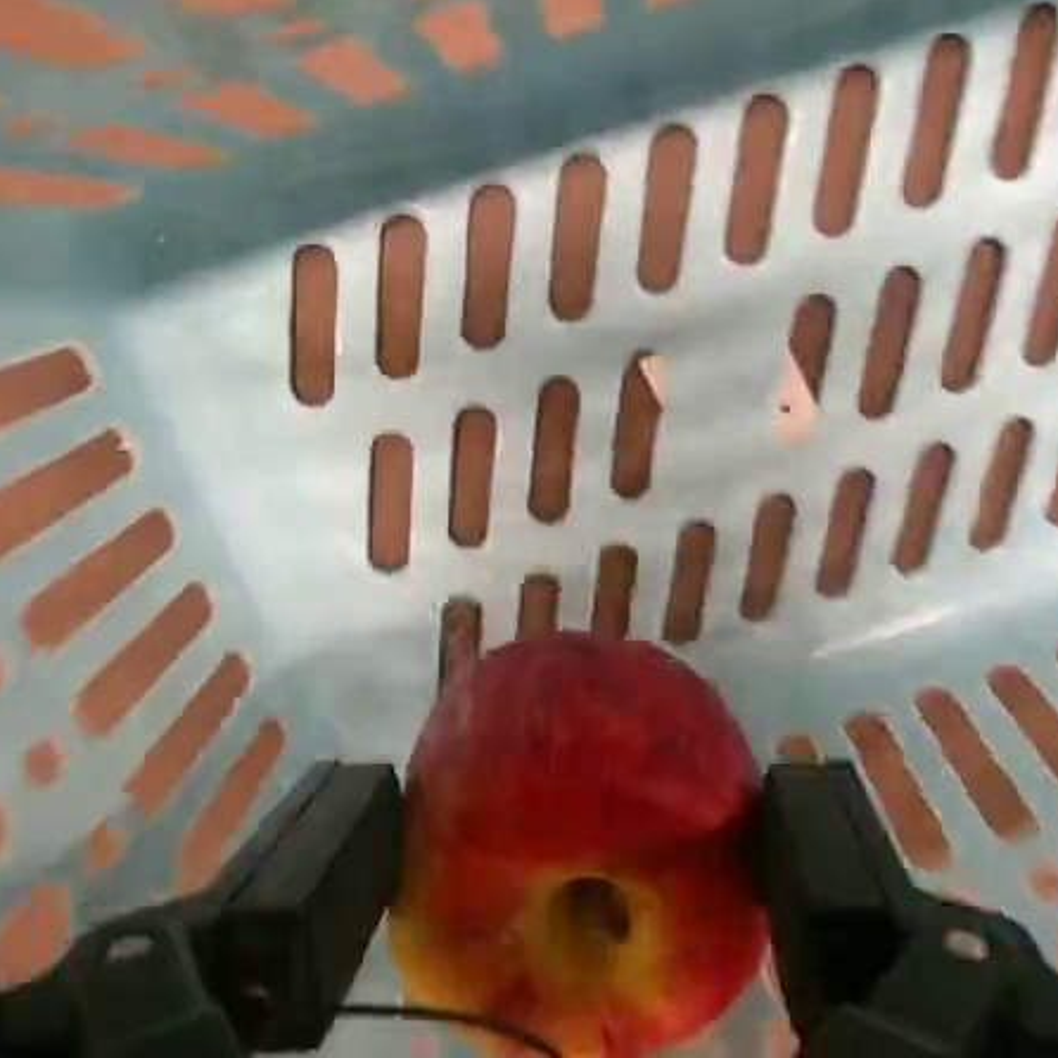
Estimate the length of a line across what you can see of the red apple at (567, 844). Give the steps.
Actual span ≈ 4.8 cm
Edges: (406, 844), (741, 844)
Span in the image = 741 − 406 = 335 px
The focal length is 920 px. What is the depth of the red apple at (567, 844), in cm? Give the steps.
Depth = focal length × actual span / span in the image = 920 × 4.8 / 335 = 13.2 cm
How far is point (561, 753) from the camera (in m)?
0.125
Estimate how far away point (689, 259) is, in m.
0.219
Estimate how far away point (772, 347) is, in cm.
22.8
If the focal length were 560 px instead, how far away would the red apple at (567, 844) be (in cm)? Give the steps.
Depth = focal length × actual span / span in the image = 560 × 4.8 / 335 = 8.0 cm
